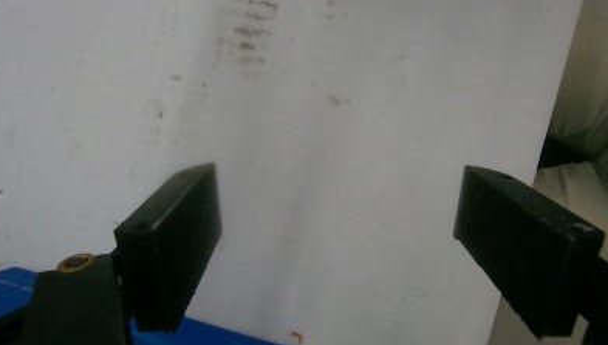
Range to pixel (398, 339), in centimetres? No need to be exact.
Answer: about 26 cm
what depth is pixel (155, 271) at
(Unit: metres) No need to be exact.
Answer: about 0.07 m
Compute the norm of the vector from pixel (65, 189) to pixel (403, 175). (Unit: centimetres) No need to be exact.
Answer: about 27 cm
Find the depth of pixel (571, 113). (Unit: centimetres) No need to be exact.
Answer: about 41 cm
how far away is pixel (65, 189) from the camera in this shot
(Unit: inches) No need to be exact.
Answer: about 11 in
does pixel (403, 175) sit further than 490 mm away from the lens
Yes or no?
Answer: no
